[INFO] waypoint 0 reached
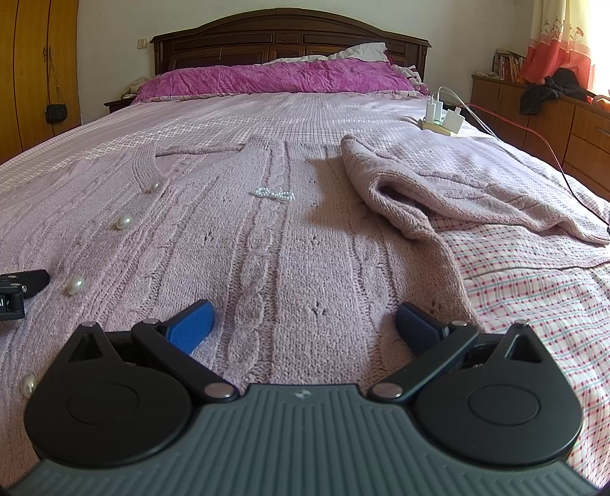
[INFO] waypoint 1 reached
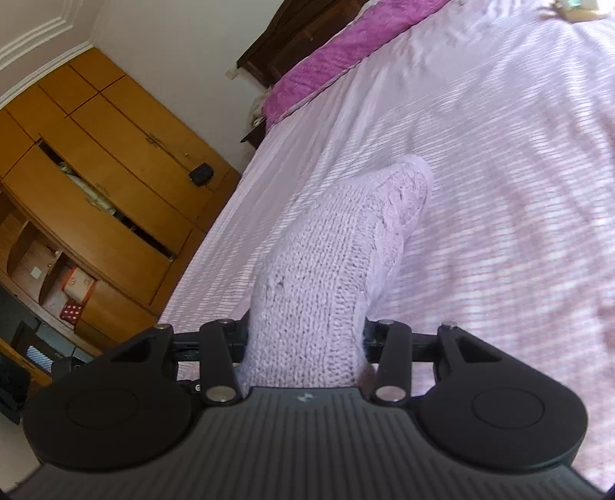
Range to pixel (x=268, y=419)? Approx. 0.049 m.
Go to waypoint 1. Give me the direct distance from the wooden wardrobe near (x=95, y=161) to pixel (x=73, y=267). Approx. 0.837 m.
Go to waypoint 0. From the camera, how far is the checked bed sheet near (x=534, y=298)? Approx. 0.130 m.
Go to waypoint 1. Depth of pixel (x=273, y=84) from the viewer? Approx. 1.986 m.
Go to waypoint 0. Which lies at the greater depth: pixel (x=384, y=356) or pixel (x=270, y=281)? Pixel (x=270, y=281).
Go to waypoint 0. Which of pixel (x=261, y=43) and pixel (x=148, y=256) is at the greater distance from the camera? Pixel (x=261, y=43).
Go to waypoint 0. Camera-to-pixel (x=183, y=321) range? Approx. 0.097 m.
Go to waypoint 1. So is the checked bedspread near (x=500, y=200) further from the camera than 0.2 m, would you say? Yes.
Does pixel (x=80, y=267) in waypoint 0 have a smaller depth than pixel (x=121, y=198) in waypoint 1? Yes.
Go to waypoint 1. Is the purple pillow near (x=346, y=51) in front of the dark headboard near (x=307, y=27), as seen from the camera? Yes.
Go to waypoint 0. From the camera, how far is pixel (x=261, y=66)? Approx. 1.421 m.
